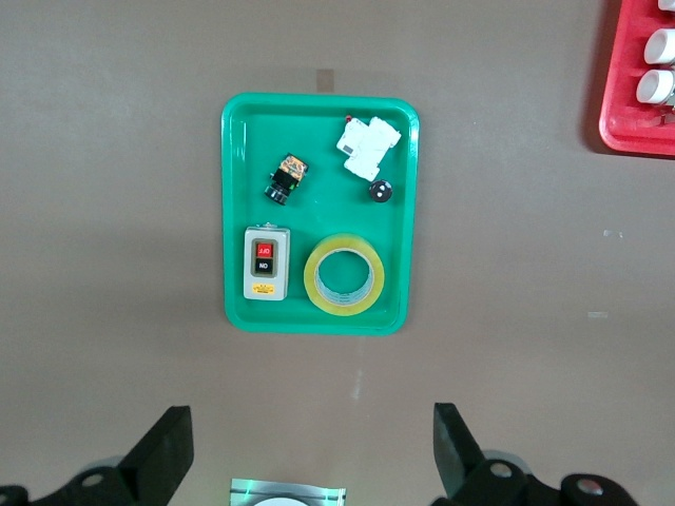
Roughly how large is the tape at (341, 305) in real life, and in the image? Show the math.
Real size ≈ 11.4 cm
Opposite edges: (344, 234), (344, 315)
Size in the image = 315 − 234 = 81 px
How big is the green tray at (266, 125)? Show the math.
Real size ≈ 33.0 cm
Opposite edges: (313, 332), (321, 95)
Size in the image = √((321 − 313)² + (332 − 95)²) = 237 px
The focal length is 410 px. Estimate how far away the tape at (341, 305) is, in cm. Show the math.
Distance = focal length × real size ÷ size in the image = 410 × 11.4 ÷ 81 = 57.7 cm
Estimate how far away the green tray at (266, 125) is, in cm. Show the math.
Distance = focal length × real size ÷ size in the image = 410 × 33.0 ÷ 237 = 57.1 cm
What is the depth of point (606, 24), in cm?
54.2
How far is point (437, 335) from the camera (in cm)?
63.1
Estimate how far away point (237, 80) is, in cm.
55.1
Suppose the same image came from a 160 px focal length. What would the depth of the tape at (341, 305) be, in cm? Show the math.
Distance = focal length × real size ÷ size in the image = 160 × 11.4 ÷ 81 = 22.5 cm
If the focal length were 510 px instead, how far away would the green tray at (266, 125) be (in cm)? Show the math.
Distance = focal length × real size ÷ size in the image = 510 × 33.0 ÷ 237 = 71.0 cm
